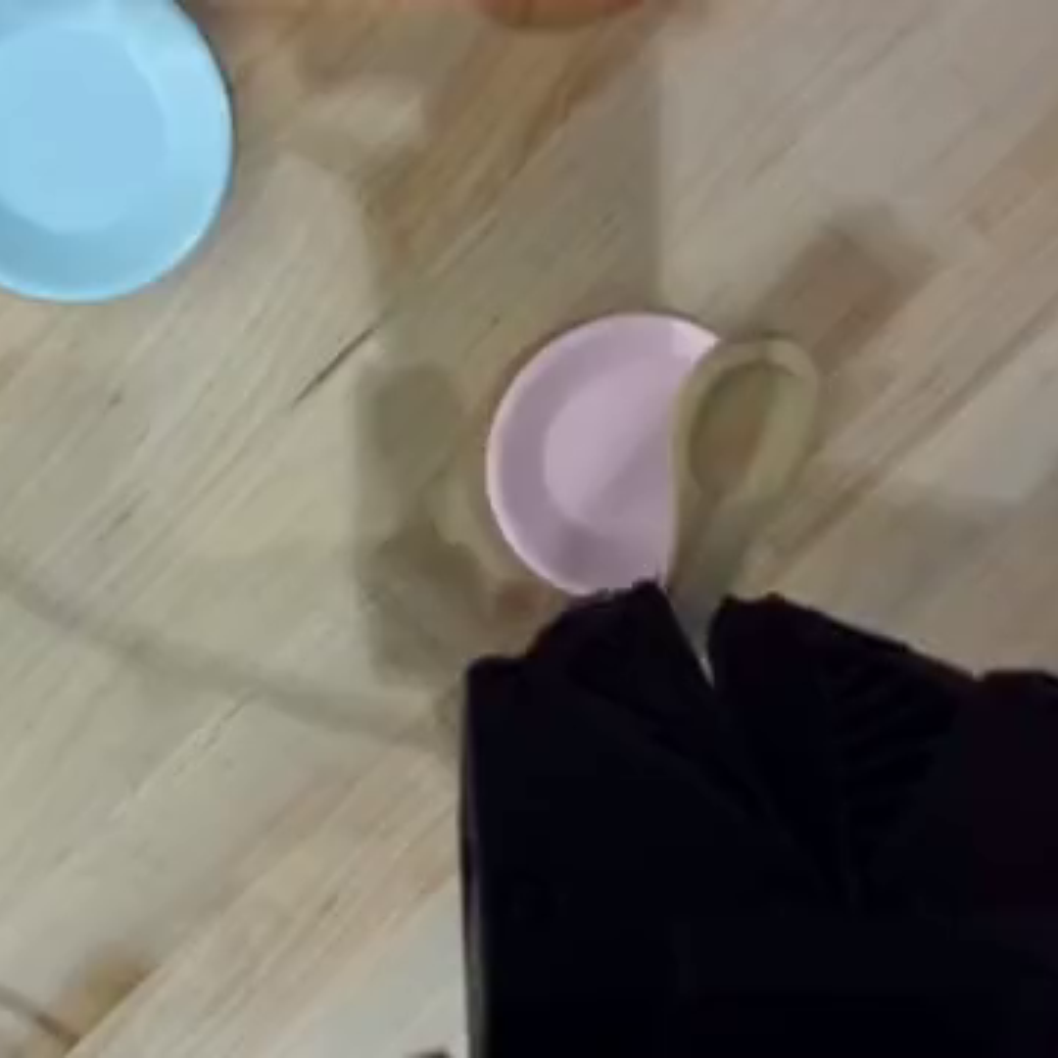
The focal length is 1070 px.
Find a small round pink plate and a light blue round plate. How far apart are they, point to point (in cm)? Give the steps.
Small round pink plate: pixel (583, 486), depth ≈ 29.5 cm
Light blue round plate: pixel (60, 116), depth ≈ 25.7 cm
Gap across the image ≈ 15.7 cm
Depth gap = 29.5 - 25.7 = 3.8 cm
Total distance = √(gap across the image² + depth gap²) = √(15.7² + 3.8²) = 16.2 cm
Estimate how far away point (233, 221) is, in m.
0.271
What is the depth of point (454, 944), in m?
0.340
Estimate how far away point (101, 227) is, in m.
0.264
